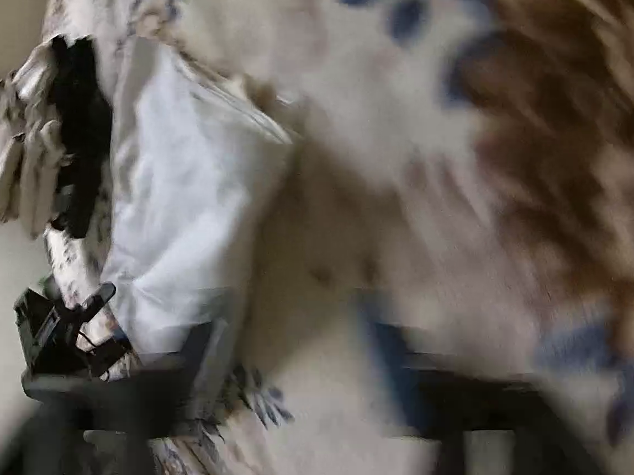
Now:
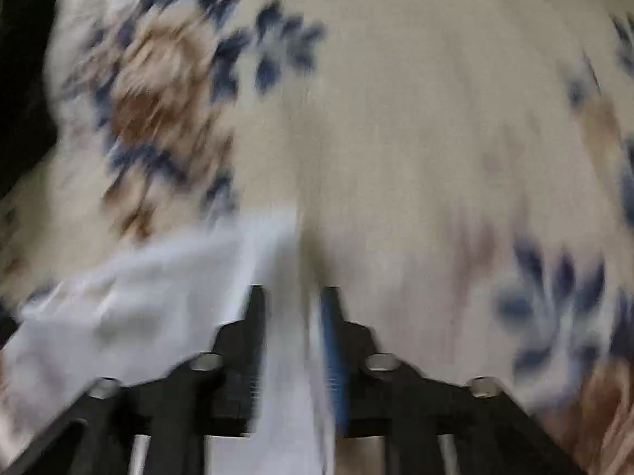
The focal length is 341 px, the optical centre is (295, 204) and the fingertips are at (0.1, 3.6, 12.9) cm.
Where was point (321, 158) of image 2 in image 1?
[219, 7]
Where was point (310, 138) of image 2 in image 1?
[211, 3]
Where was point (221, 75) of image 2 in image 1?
[170, 10]
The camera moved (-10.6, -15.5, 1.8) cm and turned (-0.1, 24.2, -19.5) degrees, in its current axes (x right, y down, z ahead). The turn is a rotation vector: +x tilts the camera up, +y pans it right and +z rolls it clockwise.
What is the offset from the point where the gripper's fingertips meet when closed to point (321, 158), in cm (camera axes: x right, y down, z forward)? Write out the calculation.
Match in image 1: (219, 7)
Lens distortion: too large to triangulate
Depth ≈ 17.6 cm
Right of the camera = (x − centre x) × depth ÷ focal length = (321 − 295) × 17.6 ÷ 341 = 1.3 cm
Down from the camera = (y − centre y) × depth ÷ focal length = (158 − 204) × 17.6 ÷ 341 = -2.4 cm
Offset = (right, down, depth) − fingertips = (1.3, -2.4, 17.6) − (0.1, 3.6, 12.9) = (1.2, -6.0, 4.7) cm
Would closing now pinch that exact spot? no
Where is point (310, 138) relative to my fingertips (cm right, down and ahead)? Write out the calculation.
Match in image 1: (211, 3)
Lens distortion: too large to triangulate
Depth ≈ 17.9 cm
Right of the camera = (x − centre x) × depth ÷ focal length = (310 − 295) × 17.9 ÷ 341 = 0.8 cm
Down from the camera = (y − centre y) × depth ÷ focal length = (138 − 204) × 17.9 ÷ 341 = -3.5 cm
Offset = (right, down, depth) − fingertips = (0.8, -3.5, 17.9) − (0.1, 3.6, 12.9) = (0.7, -7.1, 5.0) cm
Would closing now pinch that exact spot? no
